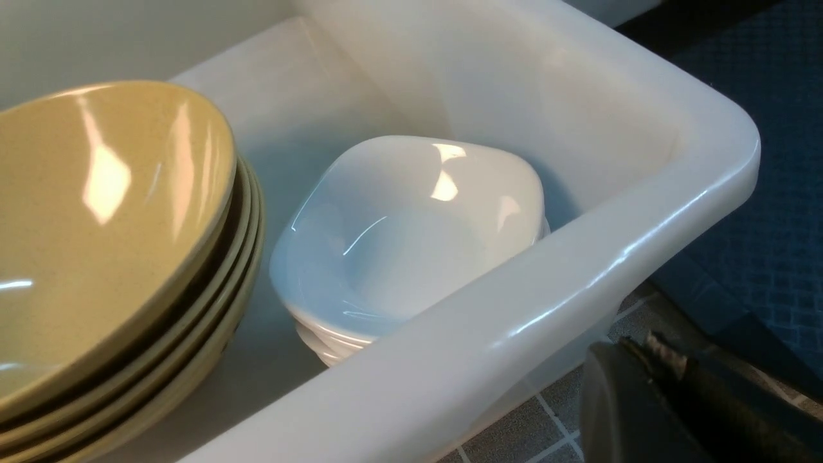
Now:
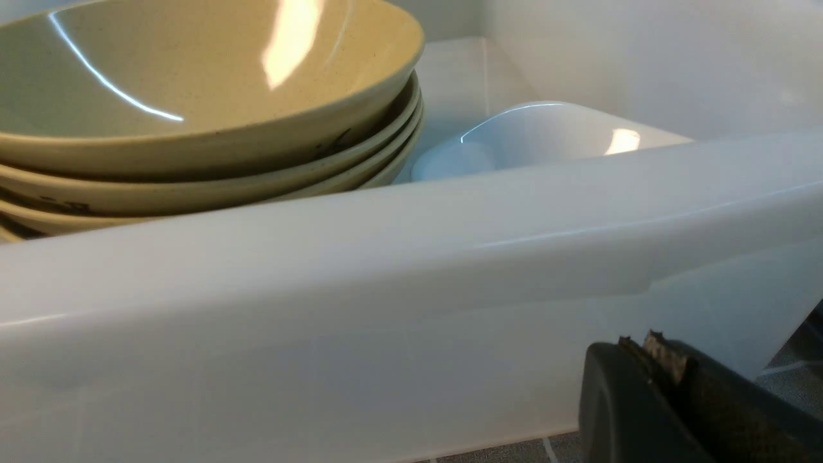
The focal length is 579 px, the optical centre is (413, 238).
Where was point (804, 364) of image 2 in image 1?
[643, 301]
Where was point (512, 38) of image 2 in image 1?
[322, 19]
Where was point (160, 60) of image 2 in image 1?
out of view
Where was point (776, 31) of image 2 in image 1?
[532, 49]
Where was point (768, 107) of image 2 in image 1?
[547, 113]
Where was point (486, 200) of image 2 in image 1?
[311, 431]
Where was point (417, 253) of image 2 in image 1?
out of view
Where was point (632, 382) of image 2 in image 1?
on the gripper
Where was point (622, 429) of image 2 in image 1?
on the gripper
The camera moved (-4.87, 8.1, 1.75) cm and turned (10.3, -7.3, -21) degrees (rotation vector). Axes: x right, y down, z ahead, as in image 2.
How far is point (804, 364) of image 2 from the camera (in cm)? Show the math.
Same point in image 1: (643, 301)
Lens distortion: small
With the camera's turn undone = (643, 301) rotated by (-10.3, 7.3, 21) degrees = (683, 518)
Disparity in y = 518 − 364 = 154 px
Pixels from centre = 518 − 238 = 280 px
Depth = (focal length × move down − pixels from centre × move ahead) / disparity = (579 × 8.1 − 280 × 1.75) / 154 = (4689.9 − 490) / 154 = 4199.9 / 154 = 27.3 cm
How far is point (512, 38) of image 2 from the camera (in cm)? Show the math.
Same point in image 1: (322, 19)
Lens distortion: small
With the camera's turn undone = (322, 19) rotated by (-10.3, 7.3, 21) degrees = (459, 126)
Disparity in y = 126 − 38 = 88 px
Pixels from centre = 126 − 238 = -112 px
Depth = (focal length × move down − pixels from centre × move ahead) / disparity = (579 × 8.1 − (-112) × 1.75) / 88 = (4689.9 − (-196)) / 88 = 4885.9 / 88 = 55.5 cm
